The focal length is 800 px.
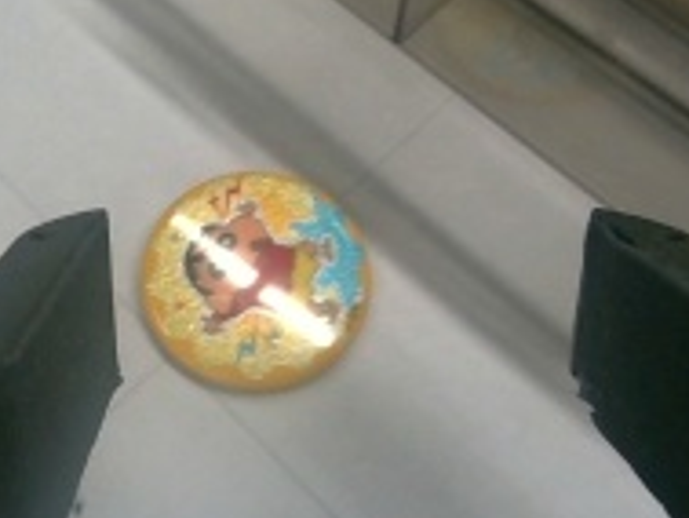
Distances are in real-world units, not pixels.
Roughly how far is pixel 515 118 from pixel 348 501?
0.09 m

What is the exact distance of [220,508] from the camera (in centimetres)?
14.0

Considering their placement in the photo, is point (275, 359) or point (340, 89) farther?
point (340, 89)

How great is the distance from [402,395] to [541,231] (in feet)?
0.15

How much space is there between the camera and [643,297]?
8.6 cm

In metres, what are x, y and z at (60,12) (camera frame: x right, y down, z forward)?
(-0.066, -0.057, 0.177)

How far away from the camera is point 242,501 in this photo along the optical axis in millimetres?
141

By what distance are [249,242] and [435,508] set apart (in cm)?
5.9

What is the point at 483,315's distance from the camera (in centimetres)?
15.9

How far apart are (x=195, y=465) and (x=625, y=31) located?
0.14 metres

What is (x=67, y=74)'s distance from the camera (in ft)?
0.56

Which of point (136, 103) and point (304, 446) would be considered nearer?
point (304, 446)

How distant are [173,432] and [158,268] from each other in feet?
0.10

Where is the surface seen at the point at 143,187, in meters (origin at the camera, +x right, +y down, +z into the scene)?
(-0.042, -0.015, 0.162)

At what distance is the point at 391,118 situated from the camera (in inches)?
6.89

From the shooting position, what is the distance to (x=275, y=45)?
0.589ft

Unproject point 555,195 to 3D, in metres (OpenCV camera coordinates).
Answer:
(0.044, -0.014, 0.172)

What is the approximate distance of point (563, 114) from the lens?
173 mm

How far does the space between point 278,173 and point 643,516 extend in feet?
0.31

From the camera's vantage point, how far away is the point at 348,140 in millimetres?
172

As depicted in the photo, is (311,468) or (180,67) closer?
(311,468)
